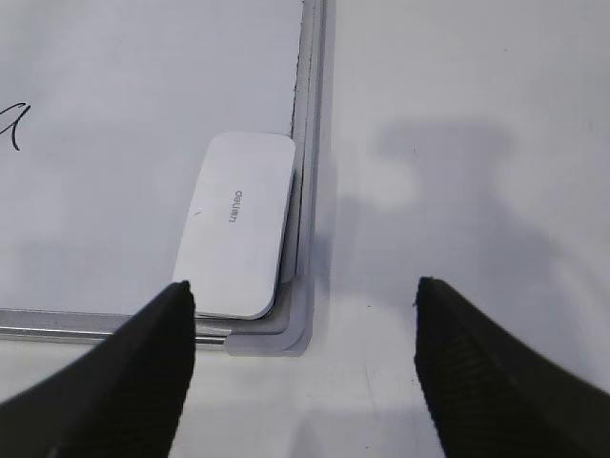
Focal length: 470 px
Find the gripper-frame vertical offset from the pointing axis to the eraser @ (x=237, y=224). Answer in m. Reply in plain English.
Move the gripper 0.053 metres down.
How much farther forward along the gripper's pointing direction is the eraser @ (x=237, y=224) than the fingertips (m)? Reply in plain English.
Something like 0.159 metres.
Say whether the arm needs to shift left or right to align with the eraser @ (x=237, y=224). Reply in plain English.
My answer: left.
